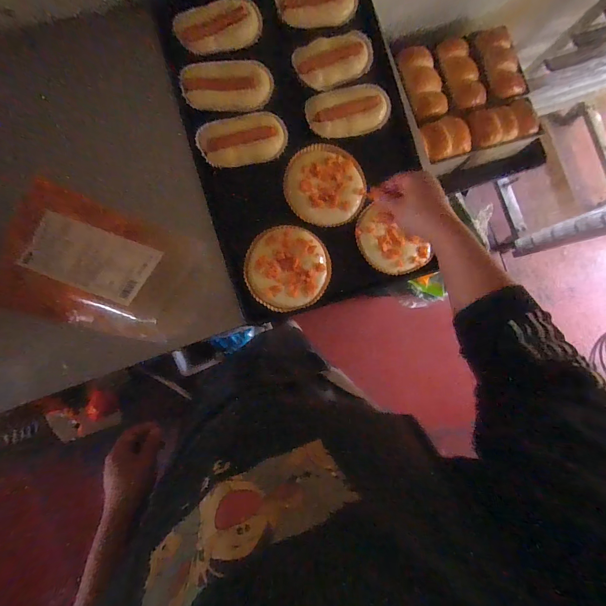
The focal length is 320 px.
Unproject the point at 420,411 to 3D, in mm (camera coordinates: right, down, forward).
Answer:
(434, 400, 1197)

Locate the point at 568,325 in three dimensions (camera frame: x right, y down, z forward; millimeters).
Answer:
(1241, 105, 1514)

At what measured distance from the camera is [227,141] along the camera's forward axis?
0.572 meters

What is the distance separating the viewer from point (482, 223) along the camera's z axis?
115.2cm

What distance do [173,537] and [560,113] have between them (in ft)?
8.342

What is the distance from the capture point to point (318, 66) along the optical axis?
59.8cm

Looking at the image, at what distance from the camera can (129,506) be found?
0.450 metres

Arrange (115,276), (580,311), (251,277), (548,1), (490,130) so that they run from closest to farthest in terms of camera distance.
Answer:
(115,276) → (251,277) → (490,130) → (548,1) → (580,311)

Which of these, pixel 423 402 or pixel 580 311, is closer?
pixel 423 402

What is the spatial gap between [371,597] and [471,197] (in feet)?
5.949

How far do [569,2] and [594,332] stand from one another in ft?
4.457

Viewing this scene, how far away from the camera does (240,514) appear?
23.3 cm

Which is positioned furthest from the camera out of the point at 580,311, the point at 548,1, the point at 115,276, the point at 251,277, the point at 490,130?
the point at 580,311

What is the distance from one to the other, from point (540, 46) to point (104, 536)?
1.780 meters

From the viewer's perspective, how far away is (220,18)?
22.01 inches

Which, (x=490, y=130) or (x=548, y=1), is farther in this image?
(x=548, y=1)

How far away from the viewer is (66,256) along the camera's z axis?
48.8cm

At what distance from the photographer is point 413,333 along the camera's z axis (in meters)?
1.180

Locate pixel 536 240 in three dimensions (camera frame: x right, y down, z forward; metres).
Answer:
(1.012, -0.273, 1.402)

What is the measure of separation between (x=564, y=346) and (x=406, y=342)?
891 mm

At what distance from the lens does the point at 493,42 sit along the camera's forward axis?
877mm

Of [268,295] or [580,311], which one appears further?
[580,311]

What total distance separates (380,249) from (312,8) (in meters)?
0.476
